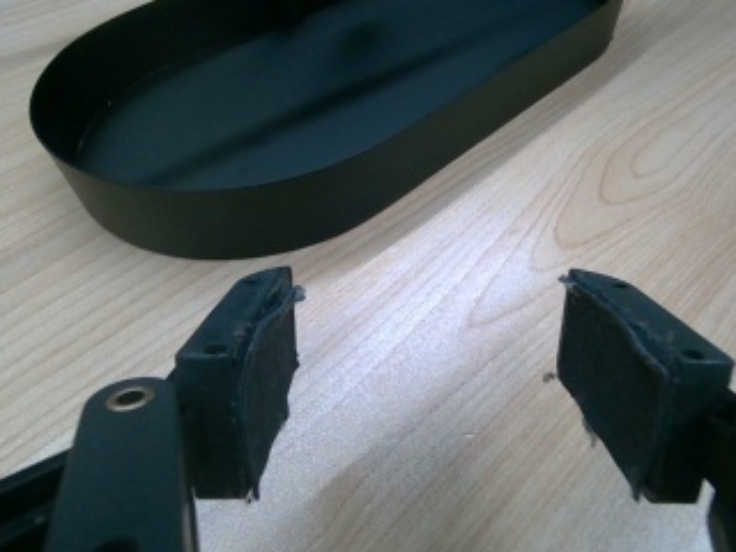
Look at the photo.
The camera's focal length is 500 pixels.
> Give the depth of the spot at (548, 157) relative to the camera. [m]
Roughly 0.194 meters
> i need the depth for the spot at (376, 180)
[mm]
Roughly 166 millimeters
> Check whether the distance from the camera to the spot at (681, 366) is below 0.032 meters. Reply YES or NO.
NO
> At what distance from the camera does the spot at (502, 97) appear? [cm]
Roughly 19.5 centimeters
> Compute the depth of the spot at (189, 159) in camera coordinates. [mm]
Roughly 201 millimeters
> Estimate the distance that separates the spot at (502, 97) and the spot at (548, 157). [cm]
Roughly 3.0 centimeters
